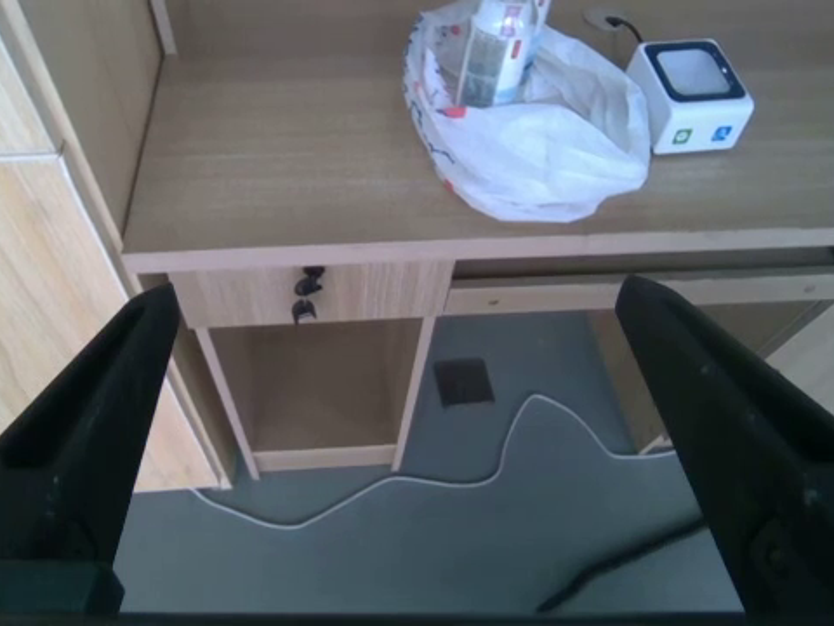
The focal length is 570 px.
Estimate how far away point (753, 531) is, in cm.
8.7
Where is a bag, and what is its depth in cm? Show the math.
Position in the image: (537, 157)
Endpoints: (404, 80), (647, 167)
Span in pixels = sqrt((647 - 404)**2 + (167 - 80)**2) = 258 px
Real span ~ 23.1 cm
Depth = focal length * real span / span in pixels = 570 * 23.1 / 258 = 51.0 cm
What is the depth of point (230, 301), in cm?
57.9
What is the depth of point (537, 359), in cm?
119.8
